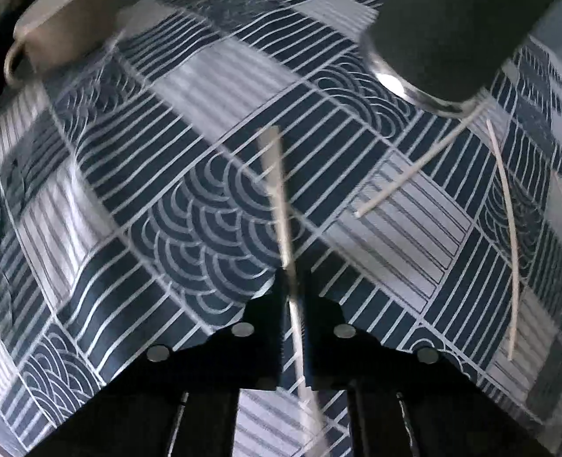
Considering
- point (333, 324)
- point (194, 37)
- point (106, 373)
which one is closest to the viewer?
point (333, 324)

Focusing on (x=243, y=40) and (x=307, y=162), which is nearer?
(x=307, y=162)

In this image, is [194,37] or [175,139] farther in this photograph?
[194,37]

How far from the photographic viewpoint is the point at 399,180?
0.497 ft

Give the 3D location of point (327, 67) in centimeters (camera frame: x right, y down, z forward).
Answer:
(3.3, -11.7, 17.0)

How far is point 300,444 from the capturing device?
11.1 centimetres

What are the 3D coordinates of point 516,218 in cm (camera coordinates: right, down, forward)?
(18.4, -0.4, 15.3)

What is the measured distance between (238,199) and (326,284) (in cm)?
6.4

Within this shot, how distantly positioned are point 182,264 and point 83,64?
208 millimetres

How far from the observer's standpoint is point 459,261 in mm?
142

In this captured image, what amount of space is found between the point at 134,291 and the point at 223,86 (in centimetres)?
13.7

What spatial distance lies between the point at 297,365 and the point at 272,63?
192 mm

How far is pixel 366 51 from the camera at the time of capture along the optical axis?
172 mm

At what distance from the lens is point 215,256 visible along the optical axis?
0.133 meters

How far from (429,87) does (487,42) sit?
0.061 m

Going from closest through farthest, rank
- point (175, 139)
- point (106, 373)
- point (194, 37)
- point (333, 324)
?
point (333, 324) → point (106, 373) → point (175, 139) → point (194, 37)

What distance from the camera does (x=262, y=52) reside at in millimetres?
169

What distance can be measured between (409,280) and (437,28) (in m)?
0.155

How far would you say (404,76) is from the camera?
16.0 centimetres

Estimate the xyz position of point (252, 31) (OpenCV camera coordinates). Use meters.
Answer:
(-0.024, -0.158, 0.176)

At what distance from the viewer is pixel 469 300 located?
5.37 inches

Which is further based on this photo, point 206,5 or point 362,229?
point 206,5

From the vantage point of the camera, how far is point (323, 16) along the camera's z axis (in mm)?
188
